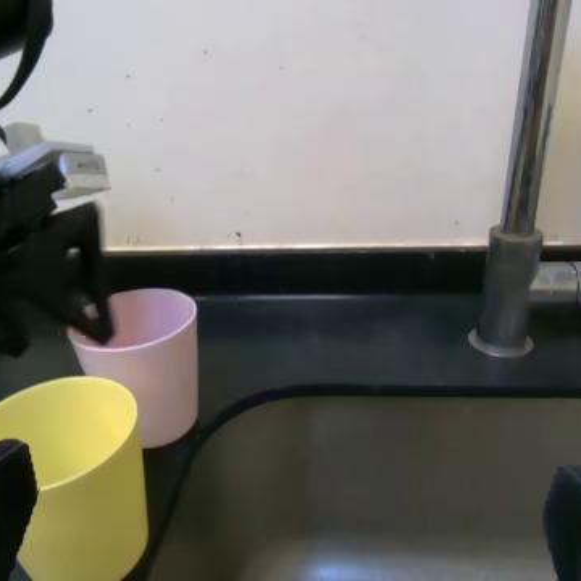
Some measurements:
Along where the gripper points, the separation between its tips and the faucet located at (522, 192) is 31 cm.
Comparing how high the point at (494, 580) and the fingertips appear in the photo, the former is lower.
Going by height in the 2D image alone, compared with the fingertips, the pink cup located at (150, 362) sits higher.
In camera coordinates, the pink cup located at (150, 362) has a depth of 31 cm.
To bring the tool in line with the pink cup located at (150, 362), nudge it left.
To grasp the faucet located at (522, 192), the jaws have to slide right.
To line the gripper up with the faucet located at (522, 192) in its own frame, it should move 16 cm right and 4 cm down.
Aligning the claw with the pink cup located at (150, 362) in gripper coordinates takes 8 cm left and 10 cm down.
